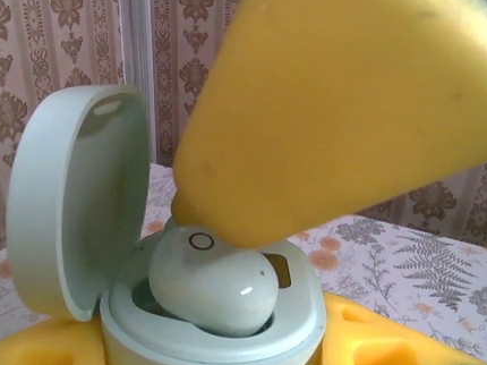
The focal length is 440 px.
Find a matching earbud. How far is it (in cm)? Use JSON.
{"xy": [216, 285], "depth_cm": 6.3}
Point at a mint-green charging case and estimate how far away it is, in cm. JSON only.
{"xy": [211, 353], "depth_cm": 6.1}
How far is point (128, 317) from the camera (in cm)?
6.7
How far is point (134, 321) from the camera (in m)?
0.066
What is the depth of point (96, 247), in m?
0.090
